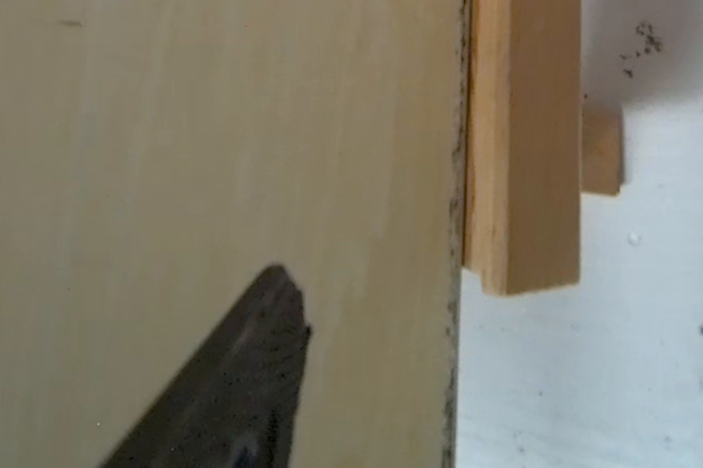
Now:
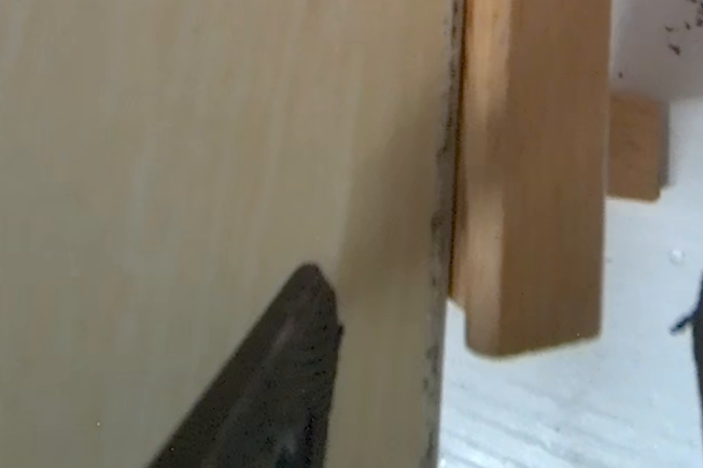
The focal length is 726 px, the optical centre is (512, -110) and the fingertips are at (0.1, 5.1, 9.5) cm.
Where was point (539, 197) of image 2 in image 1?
[532, 181]
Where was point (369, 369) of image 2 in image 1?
[401, 325]
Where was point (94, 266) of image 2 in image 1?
[218, 237]
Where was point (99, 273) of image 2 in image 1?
[222, 242]
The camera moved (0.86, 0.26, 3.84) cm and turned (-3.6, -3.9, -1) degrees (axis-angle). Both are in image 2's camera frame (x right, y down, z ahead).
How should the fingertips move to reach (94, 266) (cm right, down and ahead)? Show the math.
In image 1: (218, 237)
Lens distortion: small
Without the rotation = (218, 237) rotated by (3.6, 3.9, 1) degrees = (276, 170)
Parallax in x = 276 - 94 = 182 px
Pixels from centre = 276 - 512 = -236 px
Depth = (focal length * move right - pixels from centre * move ahead) / parallax = (726 * 0.86 - (-236) * 3.84) / 182 = (624.36 - (-906.24)) / 182 = 1530.6 / 182 = 8.4 cm
Right of the camera: about -4.9 cm
Down from the camera: about 4.1 cm
Offset = (right, down, depth) - fingertips = (-4.9, 4.1, 8.4) - (0.1, 5.1, 9.5) = (-5.0, -1.0, -1.1) cm
Would the fingertips close on that exact spot? maybe
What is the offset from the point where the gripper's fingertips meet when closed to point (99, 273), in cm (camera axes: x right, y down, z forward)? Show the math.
In image 1: (222, 242)
Lens distortion: small
Without the rotation = (222, 242) rotated by (3.6, 3.9, 1) degrees = (279, 175)
Parallax in x = 279 - 99 = 180 px
Pixels from centre = 279 - 512 = -233 px
Depth = (focal length * move right - pixels from centre * move ahead) / parallax = (726 * 0.86 - (-233) * 3.84) / 180 = (624.36 - (-894.72)) / 180 = 1519.08 / 180 = 8.4 cm
Right of the camera: about -4.8 cm
Down from the camera: about 4.2 cm
Offset = (right, down, depth) - fingertips = (-4.8, 4.2, 8.4) - (0.1, 5.1, 9.5) = (-4.9, -0.9, -1.1) cm
Would the fingertips close on that exact spot? maybe
